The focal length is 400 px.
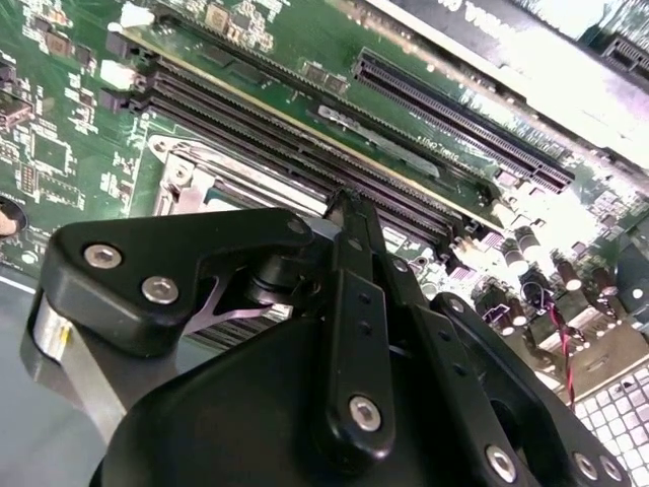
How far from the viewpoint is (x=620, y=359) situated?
0.168 metres

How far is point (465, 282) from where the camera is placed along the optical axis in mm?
194

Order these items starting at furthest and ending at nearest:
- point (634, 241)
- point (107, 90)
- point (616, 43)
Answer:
point (634, 241) → point (107, 90) → point (616, 43)

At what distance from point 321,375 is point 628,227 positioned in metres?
0.163

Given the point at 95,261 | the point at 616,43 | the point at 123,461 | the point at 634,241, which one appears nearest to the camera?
the point at 123,461

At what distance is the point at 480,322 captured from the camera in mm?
119

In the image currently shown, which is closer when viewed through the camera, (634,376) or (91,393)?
(91,393)

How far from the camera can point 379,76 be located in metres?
0.133

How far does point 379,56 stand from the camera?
5.47 inches

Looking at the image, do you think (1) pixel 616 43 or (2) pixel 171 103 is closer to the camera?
(1) pixel 616 43

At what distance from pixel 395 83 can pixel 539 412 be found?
0.105 metres

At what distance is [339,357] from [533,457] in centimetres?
5.2

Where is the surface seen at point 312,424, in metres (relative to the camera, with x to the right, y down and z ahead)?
(-0.002, 0.030, 0.065)

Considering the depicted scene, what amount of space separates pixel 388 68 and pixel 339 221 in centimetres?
5.5

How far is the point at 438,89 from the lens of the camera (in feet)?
0.469

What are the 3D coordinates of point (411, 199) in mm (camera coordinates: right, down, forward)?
(36, -17, 166)

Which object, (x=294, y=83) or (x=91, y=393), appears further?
(x=294, y=83)

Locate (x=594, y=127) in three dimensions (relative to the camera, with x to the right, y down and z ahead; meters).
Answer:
(0.053, -0.022, 0.077)

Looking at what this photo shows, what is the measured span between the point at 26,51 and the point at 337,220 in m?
0.137

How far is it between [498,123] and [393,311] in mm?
87

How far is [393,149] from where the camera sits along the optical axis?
14.0cm

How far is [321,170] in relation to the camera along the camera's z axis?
0.168 meters

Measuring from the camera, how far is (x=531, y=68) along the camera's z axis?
0.073 m
